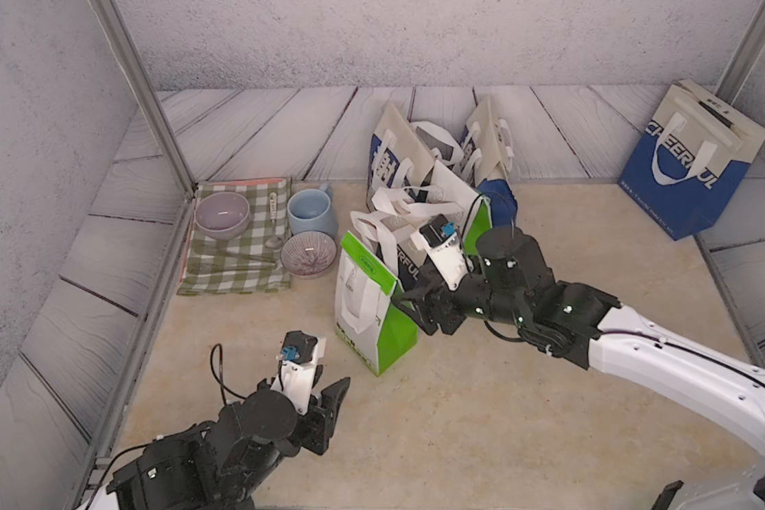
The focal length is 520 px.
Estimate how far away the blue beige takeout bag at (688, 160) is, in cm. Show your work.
Endpoints: (652, 223), (724, 98)
Actual size ≈ 29.0 cm
Size in the image = √((724 - 652)² + (223 - 98)²) = 144 px
Depth = focal length × actual size / size in the image = 520 × 29.0 / 144 = 104.7 cm
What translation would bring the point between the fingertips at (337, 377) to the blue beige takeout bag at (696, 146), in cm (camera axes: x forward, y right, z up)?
28.6, 65.1, 35.8
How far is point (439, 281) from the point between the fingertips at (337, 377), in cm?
20.0
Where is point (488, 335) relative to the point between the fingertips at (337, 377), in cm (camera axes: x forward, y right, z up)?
-1.7, 20.3, 6.1
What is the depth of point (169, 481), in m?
0.496
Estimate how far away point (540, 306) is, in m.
0.582
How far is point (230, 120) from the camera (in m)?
1.146
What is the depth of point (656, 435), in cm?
85.5
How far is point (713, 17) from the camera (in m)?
0.963
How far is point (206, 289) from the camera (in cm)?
102.2
